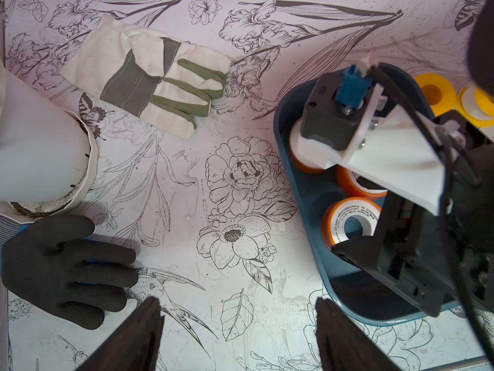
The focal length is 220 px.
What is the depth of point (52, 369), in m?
0.281
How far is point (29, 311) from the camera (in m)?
0.298
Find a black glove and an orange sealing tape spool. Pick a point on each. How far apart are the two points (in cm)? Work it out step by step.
Black glove: pixel (72, 273), depth ~ 27.2 cm
Orange sealing tape spool: pixel (359, 208), depth ~ 25.4 cm
Offset in the image plane ~ 36.2 cm
Depth offset = 27.2 - 25.4 = 1.8 cm
Straight-line distance = sqrt(offset in the image plane**2 + depth offset**2) = sqrt(36.2**2 + 1.8**2) = 36.2 cm
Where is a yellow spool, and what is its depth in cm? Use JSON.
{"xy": [436, 85], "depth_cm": 27.4}
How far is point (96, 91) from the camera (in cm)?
34.6
